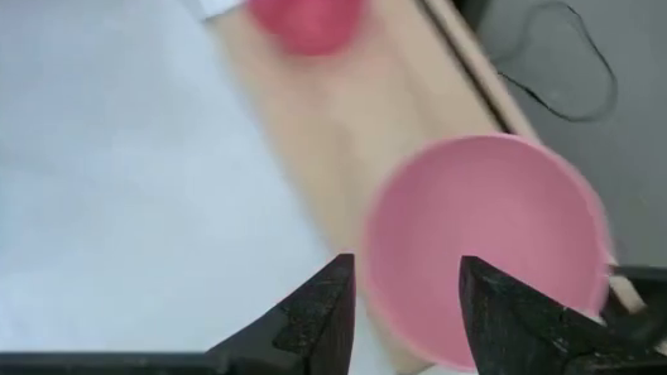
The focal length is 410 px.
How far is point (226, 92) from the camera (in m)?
0.463
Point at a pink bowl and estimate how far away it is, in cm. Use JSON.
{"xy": [488, 200], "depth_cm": 29.7}
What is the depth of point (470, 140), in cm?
26.6
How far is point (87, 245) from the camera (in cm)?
43.7
